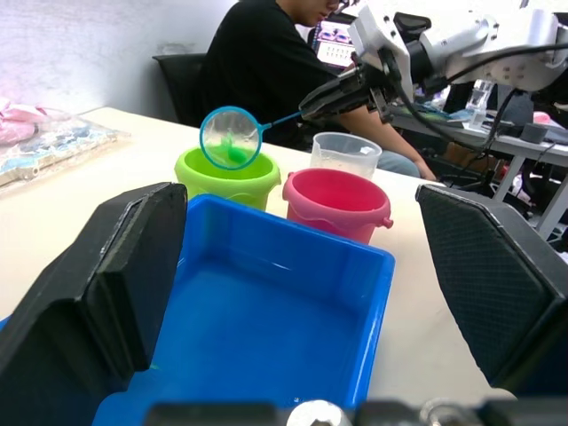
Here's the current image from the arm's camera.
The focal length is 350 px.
From the viewpoint of this photo, pixel (19, 140) is 53 cm away.
From the viewpoint of this photo, the pink bucket at (337, 200) is 40 cm away.
From the viewpoint of this photo, pixel (520, 374) is 6 cm away.
